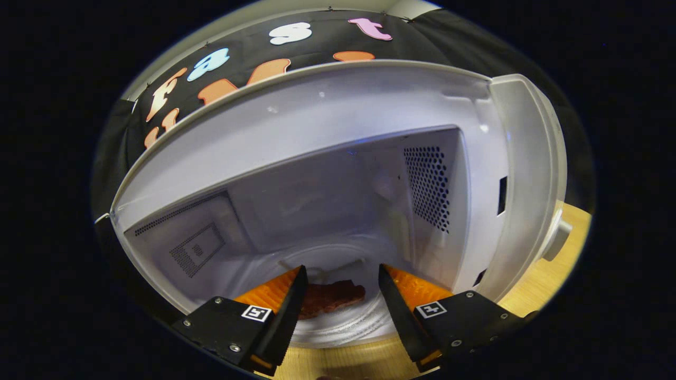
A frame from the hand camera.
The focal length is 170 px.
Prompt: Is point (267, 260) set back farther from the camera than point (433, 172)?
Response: Yes

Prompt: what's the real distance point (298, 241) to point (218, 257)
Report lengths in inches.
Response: 7

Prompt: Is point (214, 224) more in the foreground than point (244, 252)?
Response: Yes

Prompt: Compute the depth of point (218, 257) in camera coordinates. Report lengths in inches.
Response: 9

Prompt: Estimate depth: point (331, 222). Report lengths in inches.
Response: 12

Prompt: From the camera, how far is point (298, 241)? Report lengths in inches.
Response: 12

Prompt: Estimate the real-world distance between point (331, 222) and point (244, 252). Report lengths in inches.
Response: 8

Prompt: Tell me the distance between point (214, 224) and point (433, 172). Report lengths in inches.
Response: 13

